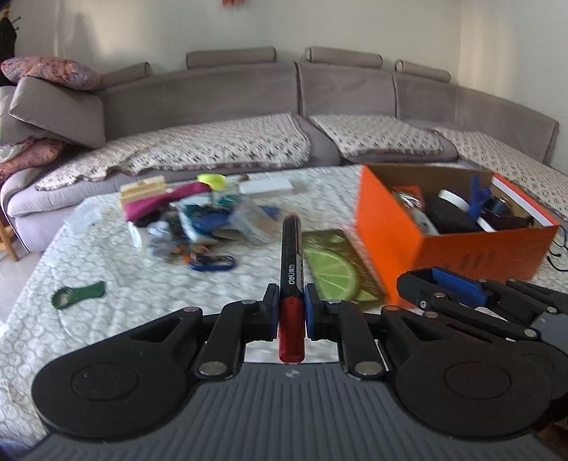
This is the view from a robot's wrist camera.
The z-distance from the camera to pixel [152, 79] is 4 ft.
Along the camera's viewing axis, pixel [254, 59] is 5 ft out.
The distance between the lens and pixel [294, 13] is 4 ft.
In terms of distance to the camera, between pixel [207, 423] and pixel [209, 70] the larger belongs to pixel [209, 70].
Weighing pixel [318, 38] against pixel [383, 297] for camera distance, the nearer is pixel [383, 297].
